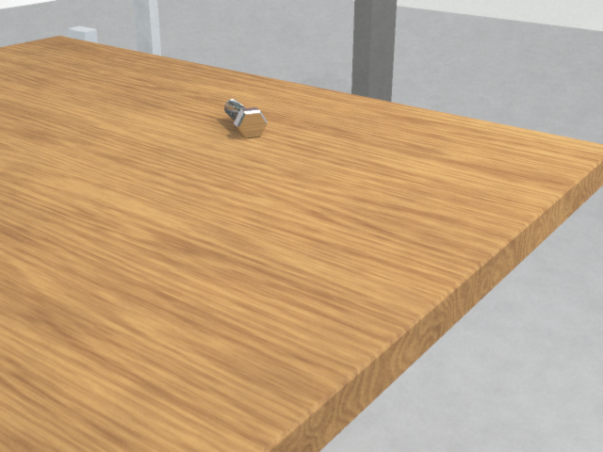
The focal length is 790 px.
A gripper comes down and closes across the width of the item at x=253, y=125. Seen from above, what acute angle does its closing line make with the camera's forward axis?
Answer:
67 degrees
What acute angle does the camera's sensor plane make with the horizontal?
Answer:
65 degrees
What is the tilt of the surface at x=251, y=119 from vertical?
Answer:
0 degrees
